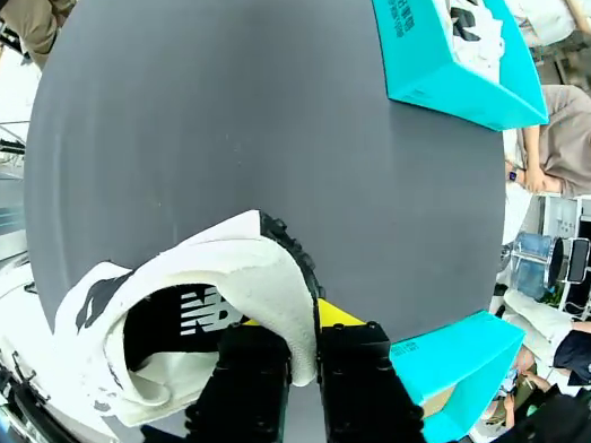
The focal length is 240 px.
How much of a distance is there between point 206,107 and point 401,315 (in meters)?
0.426

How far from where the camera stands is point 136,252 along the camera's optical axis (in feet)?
0.874

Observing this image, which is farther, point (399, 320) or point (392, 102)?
point (399, 320)

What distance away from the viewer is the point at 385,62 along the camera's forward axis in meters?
0.282

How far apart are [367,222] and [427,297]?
19.0 centimetres

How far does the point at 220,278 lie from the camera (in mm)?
88

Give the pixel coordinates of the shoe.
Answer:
(209, 297)

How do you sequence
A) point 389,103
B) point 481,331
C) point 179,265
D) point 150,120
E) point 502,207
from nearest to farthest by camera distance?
point 179,265 → point 150,120 → point 389,103 → point 481,331 → point 502,207

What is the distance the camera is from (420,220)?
328mm

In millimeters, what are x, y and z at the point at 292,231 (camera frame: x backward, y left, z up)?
(-298, 4, -12)

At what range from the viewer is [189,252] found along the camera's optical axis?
102 millimetres

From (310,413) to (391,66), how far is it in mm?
614

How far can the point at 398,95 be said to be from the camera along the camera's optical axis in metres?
0.279

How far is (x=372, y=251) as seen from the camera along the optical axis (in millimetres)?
320

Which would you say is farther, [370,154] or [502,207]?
[502,207]

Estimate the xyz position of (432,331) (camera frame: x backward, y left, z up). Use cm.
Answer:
(-36.6, -25.9, -21.5)

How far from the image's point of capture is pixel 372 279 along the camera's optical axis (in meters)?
0.326

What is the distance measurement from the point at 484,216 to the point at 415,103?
10.23 inches
